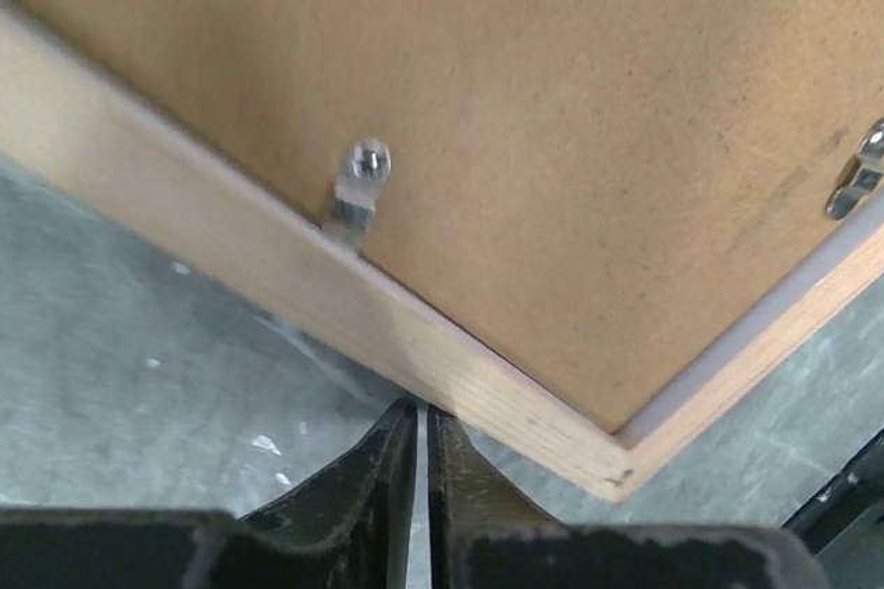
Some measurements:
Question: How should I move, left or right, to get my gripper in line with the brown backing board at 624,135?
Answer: Should be right.

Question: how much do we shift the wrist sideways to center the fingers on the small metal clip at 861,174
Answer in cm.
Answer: Close to 10.3 centimeters right.

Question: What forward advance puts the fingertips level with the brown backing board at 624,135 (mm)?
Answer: 26 millimeters.

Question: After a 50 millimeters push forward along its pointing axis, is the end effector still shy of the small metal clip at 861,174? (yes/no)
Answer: No.

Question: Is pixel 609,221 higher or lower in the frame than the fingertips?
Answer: Pixel 609,221 is higher in the frame.

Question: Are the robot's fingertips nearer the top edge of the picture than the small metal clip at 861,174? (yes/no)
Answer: No.

